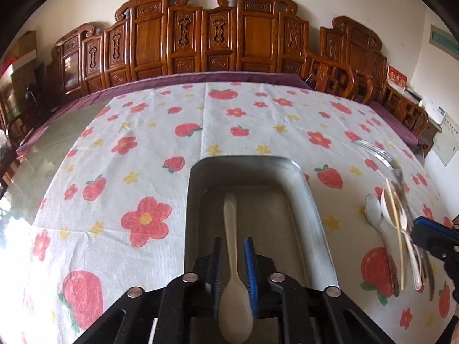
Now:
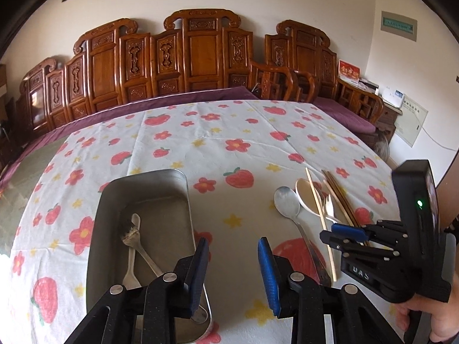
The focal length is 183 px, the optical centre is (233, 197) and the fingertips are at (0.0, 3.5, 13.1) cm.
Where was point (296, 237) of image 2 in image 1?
[379, 246]
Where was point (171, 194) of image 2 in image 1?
[266, 183]
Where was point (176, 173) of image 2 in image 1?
[283, 163]
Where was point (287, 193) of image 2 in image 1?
[373, 200]
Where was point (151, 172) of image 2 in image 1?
[256, 156]
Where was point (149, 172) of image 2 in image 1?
[253, 156]
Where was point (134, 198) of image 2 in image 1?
[220, 183]
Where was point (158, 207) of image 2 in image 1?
[251, 198]
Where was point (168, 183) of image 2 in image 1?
[269, 171]
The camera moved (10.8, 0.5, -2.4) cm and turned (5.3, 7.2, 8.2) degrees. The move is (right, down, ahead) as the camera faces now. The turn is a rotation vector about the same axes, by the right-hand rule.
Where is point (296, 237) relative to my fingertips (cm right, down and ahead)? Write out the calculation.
Same point in image 1: (379, 246)
Lens distortion: too large to triangulate
Estimated depth ≈ 23.8 cm
Right of the camera ≈ 8.7 cm
Down from the camera ≈ 5.6 cm
From the fingertips = (right, down, depth) - fingertips = (8.7, 5.6, 23.8) - (0.0, 3.5, 13.1) = (8.7, 2.1, 10.7) cm
Would closing now pinch that exact spot? no
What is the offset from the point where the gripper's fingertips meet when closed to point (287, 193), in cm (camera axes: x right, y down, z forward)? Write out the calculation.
Same point in image 1: (373, 200)
Lens distortion: too large to triangulate
Estimated depth ≈ 28.4 cm
Right of the camera ≈ 8.6 cm
Down from the camera ≈ -0.7 cm
From the fingertips = (right, down, depth) - fingertips = (8.6, -0.7, 28.4) - (0.0, 3.5, 13.1) = (8.6, -4.2, 15.3) cm
Would closing now pinch that exact spot? no
